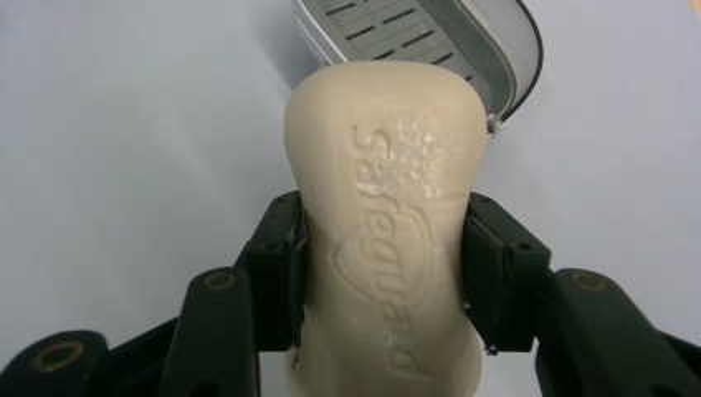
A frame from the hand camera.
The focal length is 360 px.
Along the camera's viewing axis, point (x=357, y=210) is 8 centimeters out.
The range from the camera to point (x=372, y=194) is 8 centimeters.
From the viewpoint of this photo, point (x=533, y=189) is 21 centimeters away.
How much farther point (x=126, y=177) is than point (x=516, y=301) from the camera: 12 centimeters.
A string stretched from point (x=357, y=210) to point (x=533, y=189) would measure 17 centimeters.
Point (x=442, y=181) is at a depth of 8 centimeters.
